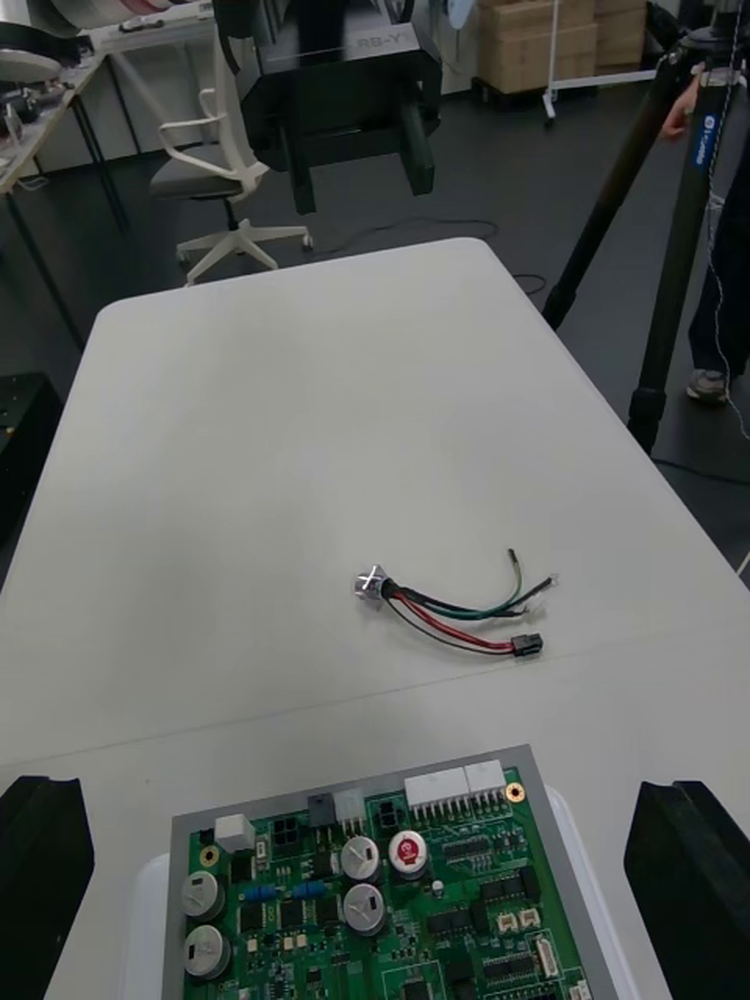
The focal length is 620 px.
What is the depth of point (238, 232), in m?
2.766
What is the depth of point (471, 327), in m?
0.920
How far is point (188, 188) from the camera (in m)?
2.412
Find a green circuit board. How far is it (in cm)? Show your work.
Pixel: (488, 900)
Opposite edges: (221, 884), (553, 884)
Size in the image = 553 - 221 = 332 px
Real size ~ 15.6 cm
Depth = focal length * real size / size in the image = 620 * 15.6 / 332 = 29.1 cm
